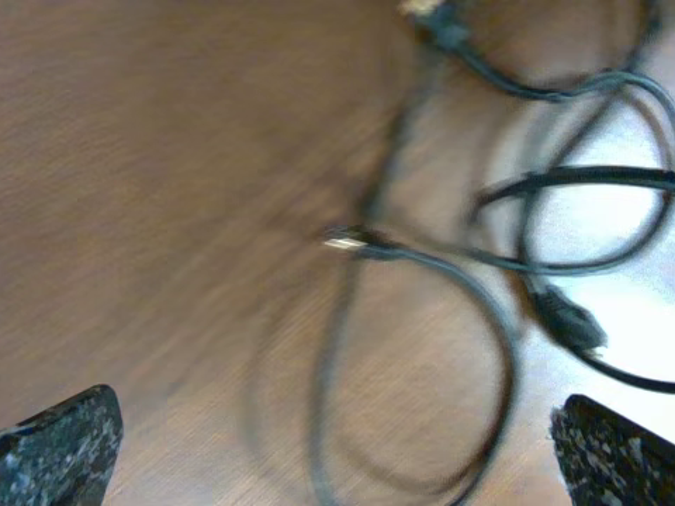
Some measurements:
[request] How far away does the spot at pixel [629, 468] sit from the point where this was shot?
A. 27.7 cm
B. 17.8 cm
C. 7.3 cm
D. 11.4 cm
[reply] C. 7.3 cm
[request] Who's closer to the camera, the spot at pixel [492, 360] or the spot at pixel [92, 259]?
A. the spot at pixel [92, 259]
B. the spot at pixel [492, 360]
[reply] A. the spot at pixel [92, 259]
[request] Looking at this photo, is the spot at pixel [588, 366] or the spot at pixel [284, 300] farther from where the picture was taken?
A. the spot at pixel [284, 300]
B. the spot at pixel [588, 366]
[reply] B. the spot at pixel [588, 366]
[request] Give me the direct distance from the spot at pixel [442, 398] to the spot at pixel [629, 468].
A. 11.2 cm
B. 27.1 cm
C. 42.1 cm
D. 17.5 cm
[reply] D. 17.5 cm
